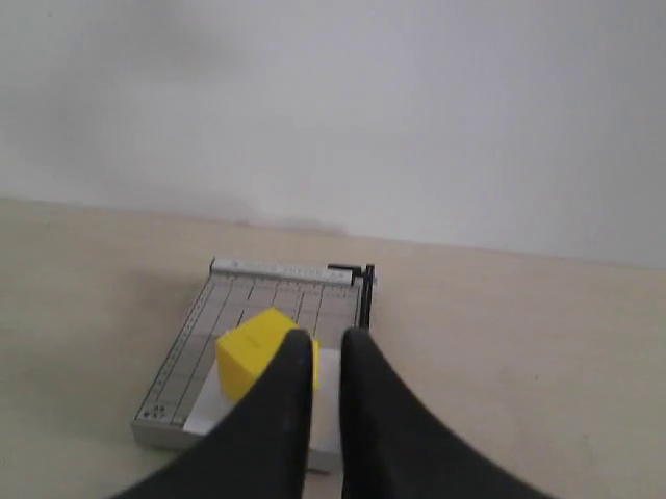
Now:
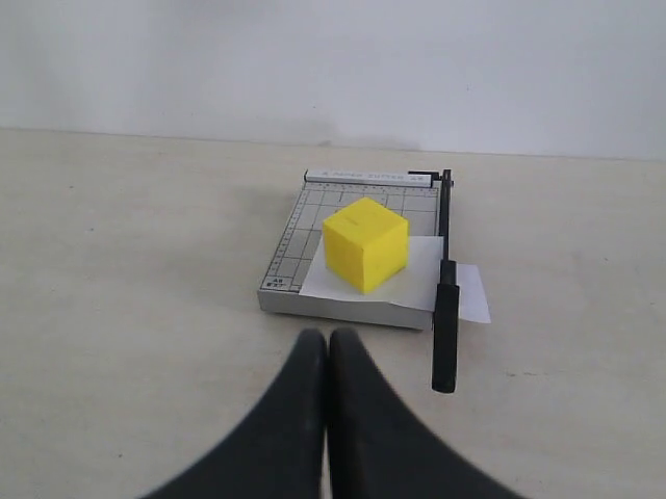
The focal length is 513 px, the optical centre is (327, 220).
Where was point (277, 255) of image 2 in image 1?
[163, 371]
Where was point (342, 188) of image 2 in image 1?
[253, 282]
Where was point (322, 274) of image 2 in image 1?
[214, 403]
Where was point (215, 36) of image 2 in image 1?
[122, 100]
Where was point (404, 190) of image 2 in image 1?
[322, 288]
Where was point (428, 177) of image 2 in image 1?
[349, 273]
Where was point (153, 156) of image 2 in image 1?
[40, 226]
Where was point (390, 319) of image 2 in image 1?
hidden
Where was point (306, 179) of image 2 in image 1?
[212, 270]
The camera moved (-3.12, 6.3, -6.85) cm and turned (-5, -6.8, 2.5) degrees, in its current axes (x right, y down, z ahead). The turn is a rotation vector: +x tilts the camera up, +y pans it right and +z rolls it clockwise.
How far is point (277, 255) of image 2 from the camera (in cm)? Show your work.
Match in image 1: (163, 371)
Lens distortion: small
With the camera's turn undone = (163, 371) rotated by (5, 6.8, -2.5) degrees = (236, 325)
Parallax in y = 325 - 255 = 70 px
Pixels from centre = 325 - 220 = 105 px
Depth = (focal length * move down - pixels from centre * move ahead) / parallax = (513 * 6.3 - 105 * (-6.85)) / 70 = (3231.9 - (-719.25)) / 70 = 3951.15 / 70 = 56.4 cm
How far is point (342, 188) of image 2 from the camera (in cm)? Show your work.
Match in image 1: (253, 282)
Lens distortion: small
With the camera's turn undone = (253, 282) rotated by (5, 6.8, -2.5) degrees = (316, 238)
Parallax in y = 238 - 188 = 50 px
Pixels from centre = 238 - 220 = 18 px
Depth = (focal length * move down - pixels from centre * move ahead) / parallax = (513 * 6.3 - 18 * (-6.85)) / 50 = (3231.9 - (-123.3)) / 50 = 3355.2 / 50 = 67.1 cm
